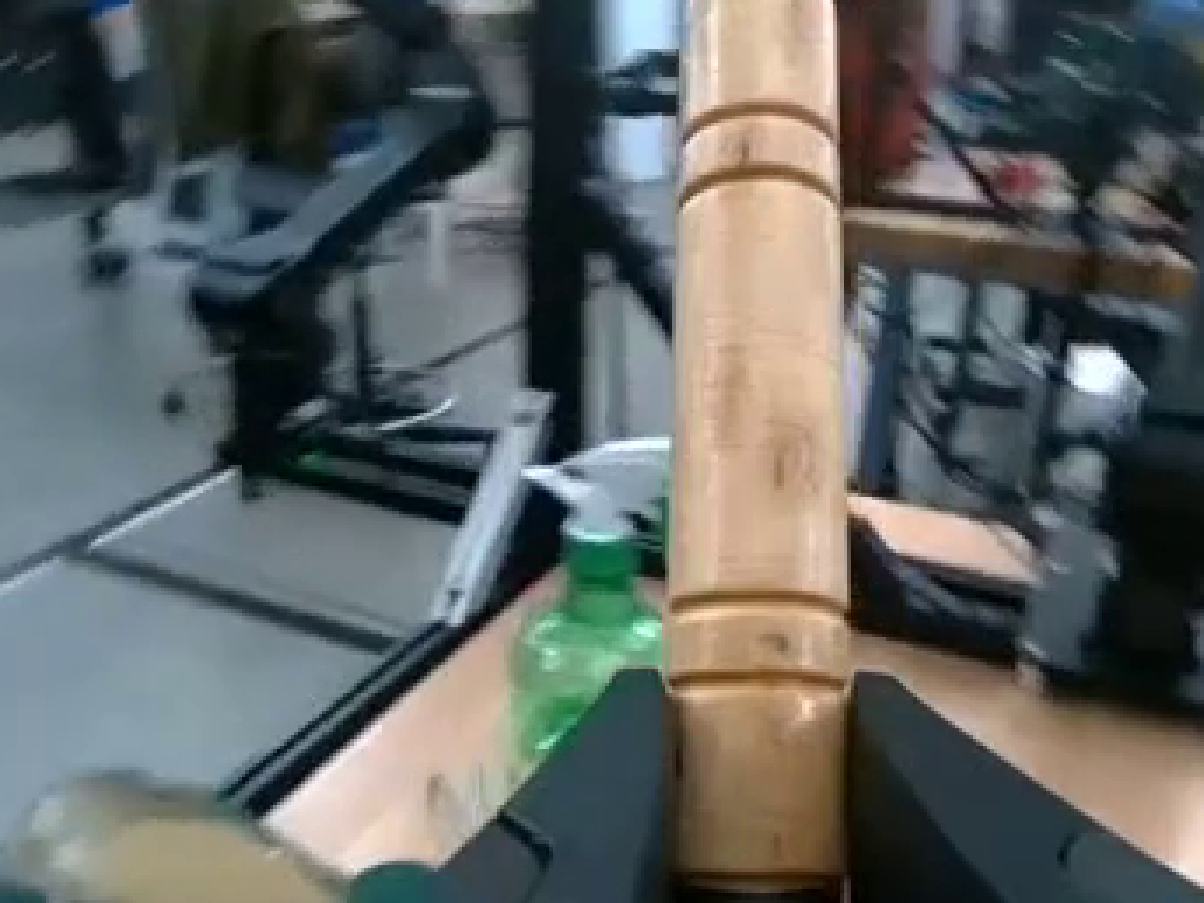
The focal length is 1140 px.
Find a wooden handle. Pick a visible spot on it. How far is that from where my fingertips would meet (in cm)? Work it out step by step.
Where the fingertips would meet: at (766, 727), depth: about 10.9 cm
Wooden handle: at (757, 474), depth: about 10.7 cm
Forward = object depth - fingertip depth = 10.7 - 10.9 = -0.2 cm
Right of the fingertips: about -0.1 cm
Down from the fingertips: about -2.4 cm
Straight-line distance = sqrt(forward^2 + right^2 + down^2) = sqrt((-0.2)^2 + (-0.1)^2 + (-2.4)^2) = 2.4 cm
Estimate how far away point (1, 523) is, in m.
2.564
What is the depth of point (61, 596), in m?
2.290
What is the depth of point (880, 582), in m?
0.656
